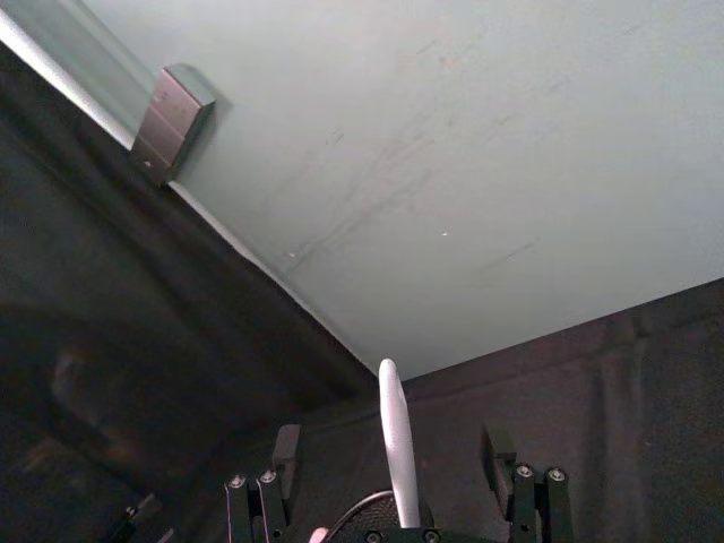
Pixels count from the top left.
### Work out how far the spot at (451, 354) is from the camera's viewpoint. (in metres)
0.947 metres

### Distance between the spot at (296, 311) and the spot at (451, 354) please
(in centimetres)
35.3 centimetres

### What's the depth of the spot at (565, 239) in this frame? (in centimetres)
68.6 centimetres

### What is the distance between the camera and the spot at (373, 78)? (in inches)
25.8 inches

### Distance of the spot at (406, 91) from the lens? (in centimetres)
64.8 centimetres

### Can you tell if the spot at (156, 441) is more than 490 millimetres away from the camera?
yes

